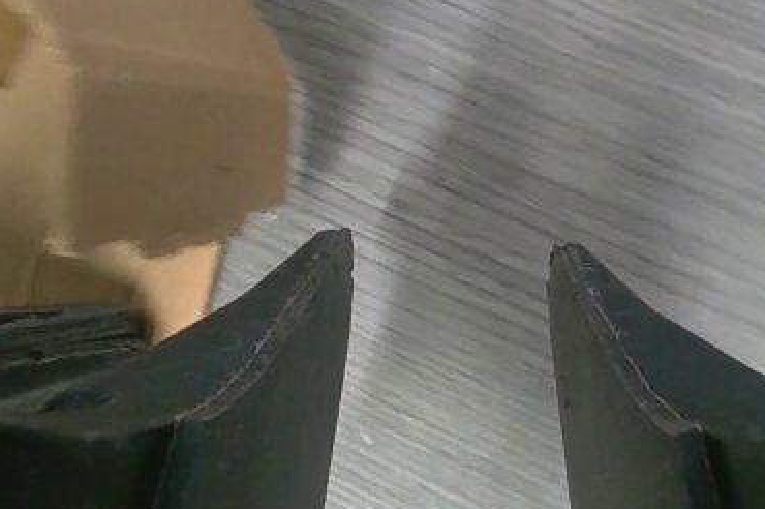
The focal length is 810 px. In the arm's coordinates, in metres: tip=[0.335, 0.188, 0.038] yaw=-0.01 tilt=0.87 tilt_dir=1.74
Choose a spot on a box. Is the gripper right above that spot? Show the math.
Box: at (25, 172)
Going straight down, the gripper lands at: (470, 240)
Offset right in the image ≈ -0.108 m
Offset up in the image ≈ 0.013 m
Image right, in the arm's axes = (cos(yaw), sin(yaw)) = (cos(-0.01), sin(-0.01)) = (1.000, -0.010)
Image up, in the arm's axes = (-sin(yaw), cos(yaw)) = (0.010, 1.000)
Move = offset right · image right + offset up · image up = -0.108 · (1.000, -0.010) + 0.013 · (0.010, 1.000) = (-0.108, 0.014) m
Goal = tip + move = (0.335, 0.188) + (-0.108, 0.014) = (0.227, 0.202) m
Length of the move = √((-0.108)² + 0.014²) = 0.109 m
Lined up (within 0.02 m)? 0.109 ≥ 0.02, so no
